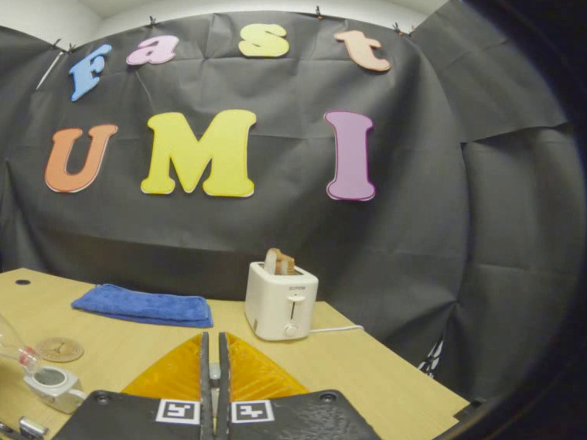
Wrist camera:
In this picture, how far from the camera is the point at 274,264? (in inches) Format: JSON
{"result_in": 22.8}
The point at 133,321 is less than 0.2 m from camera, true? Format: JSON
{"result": false}
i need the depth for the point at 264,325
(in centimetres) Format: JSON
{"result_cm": 49.2}
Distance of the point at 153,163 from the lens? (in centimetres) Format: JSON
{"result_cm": 69.5}
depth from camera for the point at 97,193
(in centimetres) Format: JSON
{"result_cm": 65.3}
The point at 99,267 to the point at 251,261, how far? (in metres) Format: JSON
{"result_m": 0.522}
